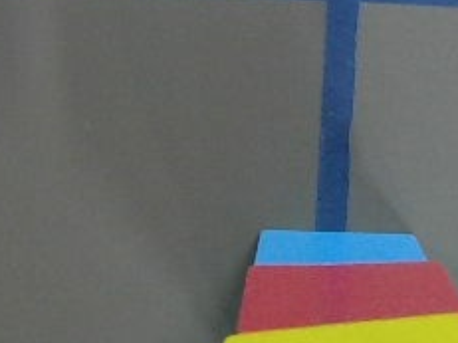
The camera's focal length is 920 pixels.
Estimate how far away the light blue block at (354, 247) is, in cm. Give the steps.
True size ≈ 4.9 cm
Edges: (258, 247), (421, 247)
Size in pixels = 421 - 258 = 163 px
Depth = focal length · true size / size in pixels = 920 · 4.9 / 163 = 27.7 cm
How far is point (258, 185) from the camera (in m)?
0.287
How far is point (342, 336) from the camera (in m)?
0.184
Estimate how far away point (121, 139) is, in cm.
28.4
